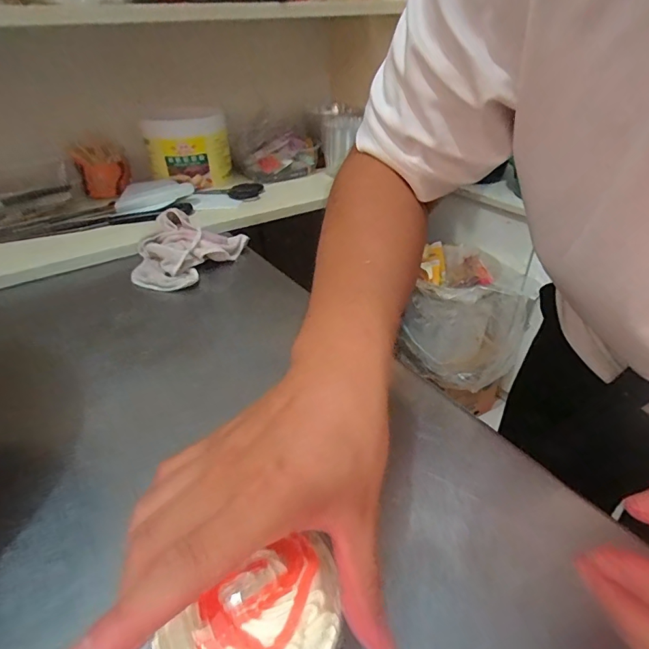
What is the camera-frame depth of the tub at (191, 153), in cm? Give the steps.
Opposite edges: (146, 147), (229, 147)
Real span across the view ~ 15.0 cm
Span in pixels = 229 - 146 = 83 px
Focal length ~ 430 px
Distance = focal length * real span / span in pixels = 430 * 15.0 / 83 = 77.7 cm
